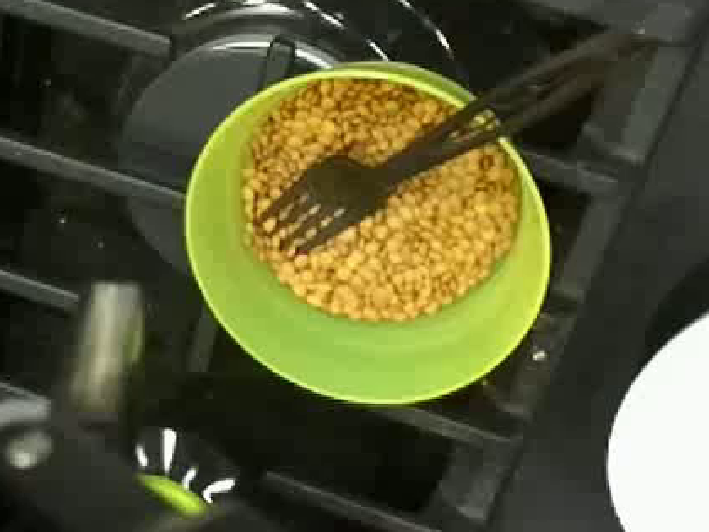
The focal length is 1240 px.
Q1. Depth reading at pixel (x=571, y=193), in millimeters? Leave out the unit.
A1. 459

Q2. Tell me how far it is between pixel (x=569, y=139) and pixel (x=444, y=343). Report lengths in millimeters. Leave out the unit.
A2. 91

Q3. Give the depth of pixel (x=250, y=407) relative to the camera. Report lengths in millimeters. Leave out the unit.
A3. 595

